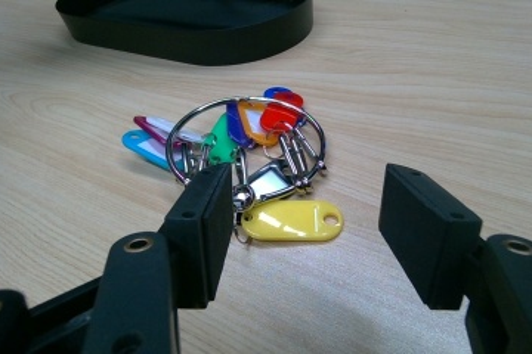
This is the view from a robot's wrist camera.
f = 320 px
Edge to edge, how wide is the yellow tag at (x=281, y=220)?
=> About 0.019 m.
